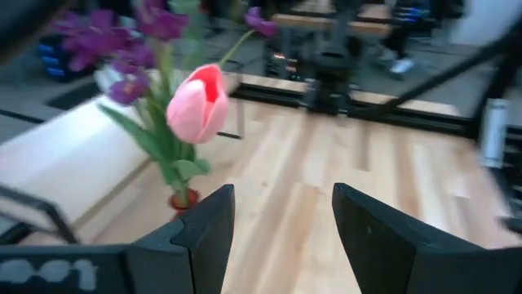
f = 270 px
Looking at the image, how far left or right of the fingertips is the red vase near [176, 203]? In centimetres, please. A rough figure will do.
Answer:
left by 12 cm
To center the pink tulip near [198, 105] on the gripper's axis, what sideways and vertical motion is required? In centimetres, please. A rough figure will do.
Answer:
left by 4 cm / up by 3 cm
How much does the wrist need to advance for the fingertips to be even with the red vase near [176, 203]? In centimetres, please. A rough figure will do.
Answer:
approx. 18 cm
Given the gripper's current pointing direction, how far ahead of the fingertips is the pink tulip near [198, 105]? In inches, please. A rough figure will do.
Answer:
approx. 1 in
